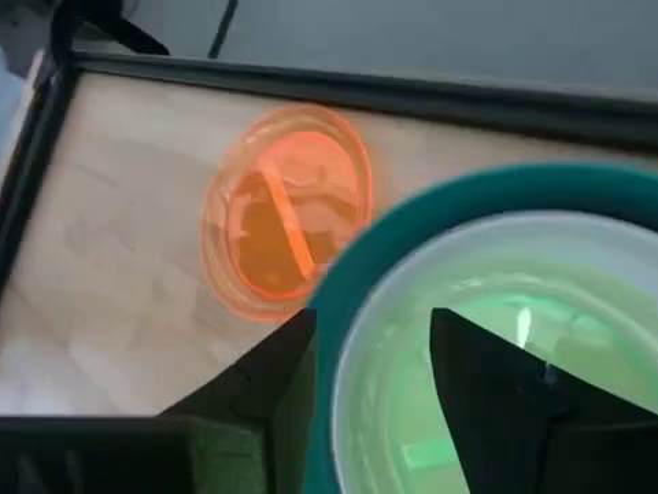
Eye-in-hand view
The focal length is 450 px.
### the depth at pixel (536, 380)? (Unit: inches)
2.7 inches

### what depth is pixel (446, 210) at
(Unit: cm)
21.5 centimetres

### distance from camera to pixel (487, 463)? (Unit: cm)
7.6 centimetres

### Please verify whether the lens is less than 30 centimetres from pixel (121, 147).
No

